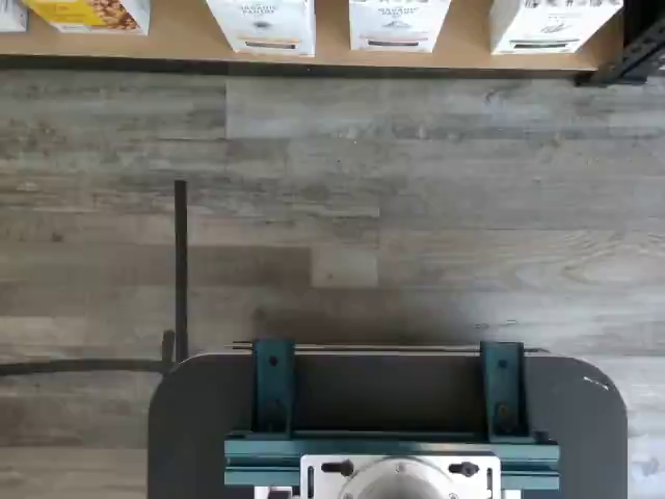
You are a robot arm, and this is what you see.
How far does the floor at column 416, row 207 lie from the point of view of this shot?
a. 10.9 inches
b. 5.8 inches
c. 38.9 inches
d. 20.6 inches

c. 38.9 inches

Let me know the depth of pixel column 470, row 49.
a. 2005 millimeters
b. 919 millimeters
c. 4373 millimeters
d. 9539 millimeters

b. 919 millimeters

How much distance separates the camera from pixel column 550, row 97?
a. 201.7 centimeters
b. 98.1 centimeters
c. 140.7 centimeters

b. 98.1 centimeters

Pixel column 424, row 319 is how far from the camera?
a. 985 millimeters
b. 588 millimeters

a. 985 millimeters

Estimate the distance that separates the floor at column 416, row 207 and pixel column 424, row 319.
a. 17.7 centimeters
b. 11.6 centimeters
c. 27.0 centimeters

a. 17.7 centimeters

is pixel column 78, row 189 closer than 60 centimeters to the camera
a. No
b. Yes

a. No

